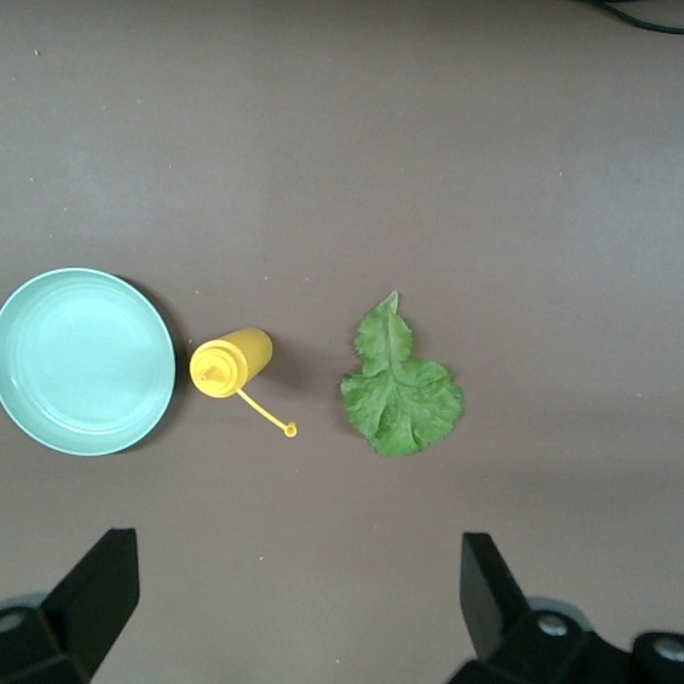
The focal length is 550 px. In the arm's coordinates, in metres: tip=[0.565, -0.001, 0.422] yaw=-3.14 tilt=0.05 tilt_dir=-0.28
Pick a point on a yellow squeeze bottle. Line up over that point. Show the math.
Yellow squeeze bottle: at (231, 365)
Spot straight below the gripper: (346, 359)
Error right in the image: about -0.086 m
Error up in the image: about 0.016 m
Image right, in the arm's axes = (cos(yaw), sin(yaw)) = (cos(-3.14), sin(-3.14)) = (-1.000, -0.002)
Image up, in the arm's axes = (-sin(yaw), cos(yaw)) = (0.002, -1.000)
Move = error right * image right + error up * image up = -0.086 * (-1.000, -0.002) + 0.016 * (0.002, -1.000) = (0.086, -0.016) m
Target = tip + move = (0.565, -0.001) + (0.086, -0.016) = (0.651, -0.017) m
Distance to move = sqrt(0.086^2 + (-0.016)^2) = 0.087 m
Lined up before moving (within 0.02 m)? 0.087 >= 0.02, so no
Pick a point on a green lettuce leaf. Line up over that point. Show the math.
Green lettuce leaf: at (402, 394)
Spot straight below the gripper: (346, 359)
Error right in the image: about 0.059 m
Error up in the image: about -0.034 m
Image right, in the arm's axes = (cos(yaw), sin(yaw)) = (cos(-3.14), sin(-3.14)) = (-1.000, -0.002)
Image up, in the arm's axes = (-sin(yaw), cos(yaw)) = (0.002, -1.000)
Move = error right * image right + error up * image up = 0.059 * (-1.000, -0.002) + (-0.034) * (0.002, -1.000) = (-0.059, 0.034) m
Target = tip + move = (0.565, -0.001) + (-0.059, 0.034) = (0.506, 0.033) m
Distance to move = sqrt((-0.059)^2 + 0.034^2) = 0.068 m
Lined up before moving (within 0.02 m)? 0.068 >= 0.02, so no
